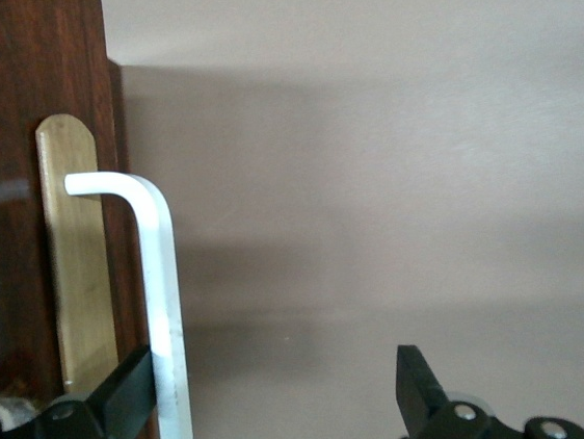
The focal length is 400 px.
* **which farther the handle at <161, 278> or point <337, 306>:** point <337, 306>
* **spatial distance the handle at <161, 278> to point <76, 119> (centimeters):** 7.4
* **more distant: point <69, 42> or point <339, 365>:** point <339, 365>
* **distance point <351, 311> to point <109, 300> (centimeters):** 16.9
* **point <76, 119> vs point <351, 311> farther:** point <351, 311>
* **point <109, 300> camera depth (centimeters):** 16.4
